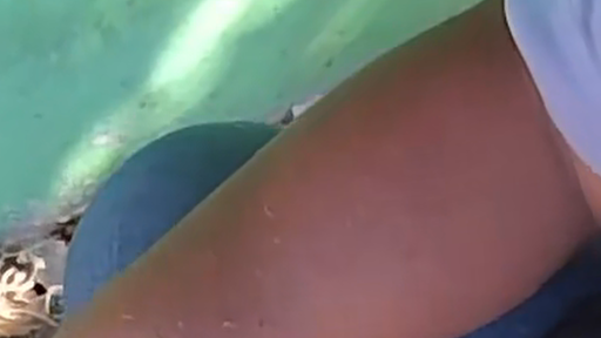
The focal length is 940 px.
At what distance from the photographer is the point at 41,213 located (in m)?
0.888

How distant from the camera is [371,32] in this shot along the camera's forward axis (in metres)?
0.884

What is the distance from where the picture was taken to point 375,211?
327 mm

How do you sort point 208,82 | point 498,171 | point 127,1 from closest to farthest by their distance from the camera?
point 498,171, point 127,1, point 208,82

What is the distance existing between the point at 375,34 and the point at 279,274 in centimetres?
58.8

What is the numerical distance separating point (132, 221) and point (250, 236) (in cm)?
9.3

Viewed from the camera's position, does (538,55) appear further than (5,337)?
No

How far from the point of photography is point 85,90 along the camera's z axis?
78.8 centimetres

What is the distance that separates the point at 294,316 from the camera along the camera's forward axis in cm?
33.1

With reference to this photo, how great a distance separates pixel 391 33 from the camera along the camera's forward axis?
0.894 m

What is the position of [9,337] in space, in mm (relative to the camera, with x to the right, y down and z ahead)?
(-260, 150, 851)

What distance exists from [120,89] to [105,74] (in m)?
0.026

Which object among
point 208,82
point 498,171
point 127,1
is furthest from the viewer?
point 208,82

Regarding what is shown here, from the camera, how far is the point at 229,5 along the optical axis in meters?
0.771

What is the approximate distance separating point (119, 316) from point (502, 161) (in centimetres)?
14.4

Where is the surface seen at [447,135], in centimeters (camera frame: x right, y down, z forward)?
(5.2, -1.2, 32.6)

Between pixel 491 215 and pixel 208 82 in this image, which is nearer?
pixel 491 215

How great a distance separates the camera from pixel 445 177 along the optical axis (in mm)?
325

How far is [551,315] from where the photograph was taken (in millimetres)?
390

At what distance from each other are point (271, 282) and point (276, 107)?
0.591 m

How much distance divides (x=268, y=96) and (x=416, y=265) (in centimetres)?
58.0

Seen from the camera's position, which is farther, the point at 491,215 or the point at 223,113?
the point at 223,113

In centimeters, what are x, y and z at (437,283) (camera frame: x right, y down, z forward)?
(4.9, 4.1, 33.7)
